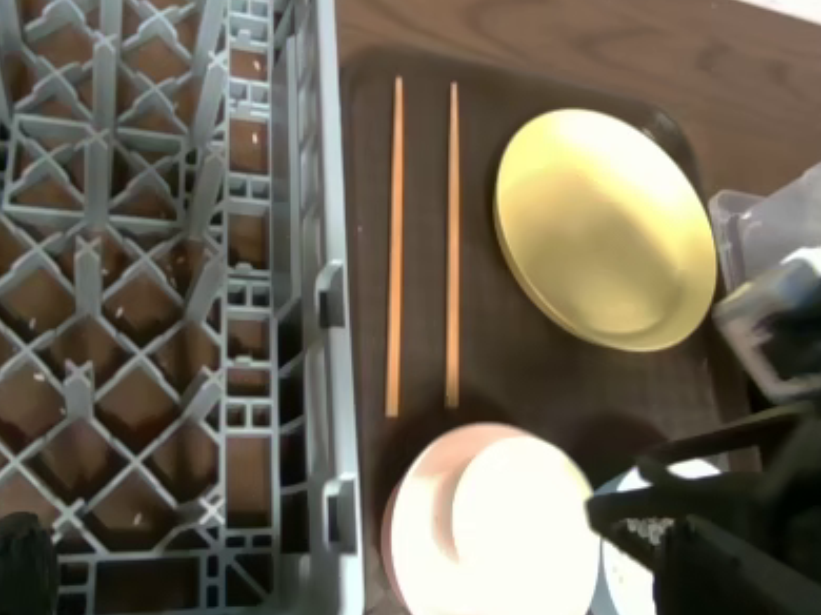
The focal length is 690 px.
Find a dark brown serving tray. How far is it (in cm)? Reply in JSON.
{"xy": [605, 399], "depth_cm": 45.4}
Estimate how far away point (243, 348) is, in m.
0.374
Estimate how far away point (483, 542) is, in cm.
33.8
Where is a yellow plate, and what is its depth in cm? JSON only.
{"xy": [601, 215], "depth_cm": 49.9}
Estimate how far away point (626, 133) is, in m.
0.515
